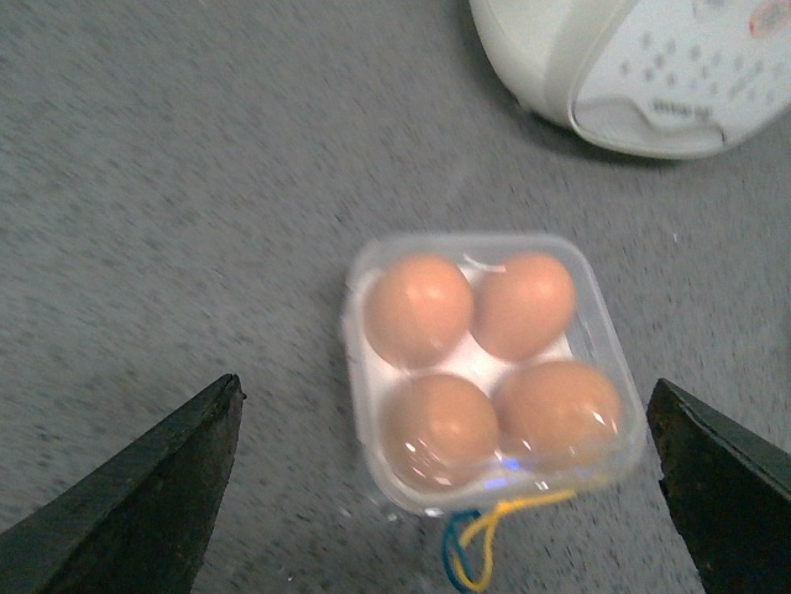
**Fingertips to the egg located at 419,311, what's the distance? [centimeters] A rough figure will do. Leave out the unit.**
7

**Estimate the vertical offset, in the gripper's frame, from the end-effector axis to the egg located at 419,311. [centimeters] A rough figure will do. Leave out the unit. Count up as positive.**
-2

